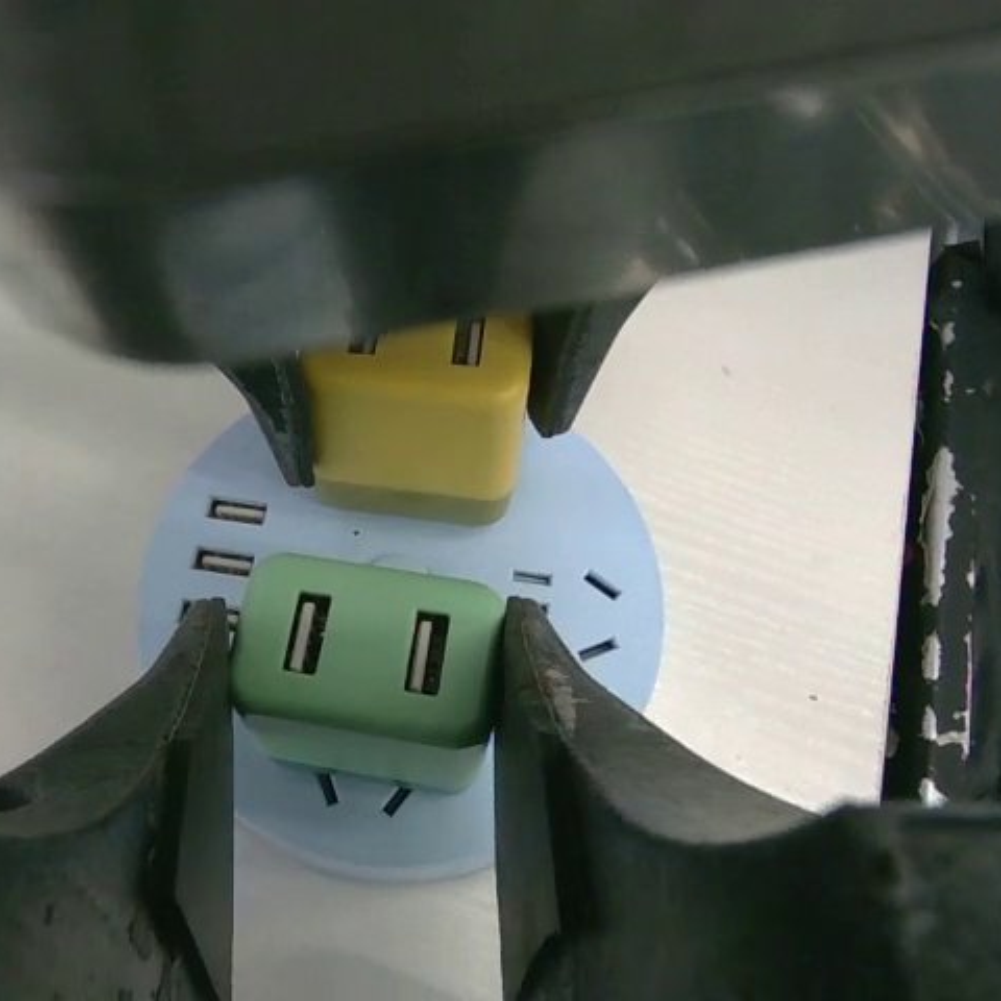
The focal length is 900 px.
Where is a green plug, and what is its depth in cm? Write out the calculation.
Position in the image: (368, 641)
Endpoints: (350, 772), (380, 568)
Size in the image = √((380 - 350)² + (772 - 568)²) = 206 px
Actual size ≈ 3.0 cm
Depth = focal length · actual size / size in the image = 900 · 3.0 / 206 = 13.1 cm
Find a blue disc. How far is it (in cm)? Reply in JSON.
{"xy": [564, 553], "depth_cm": 19.3}
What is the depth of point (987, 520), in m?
0.228
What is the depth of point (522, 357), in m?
0.152
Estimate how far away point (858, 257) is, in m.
0.270
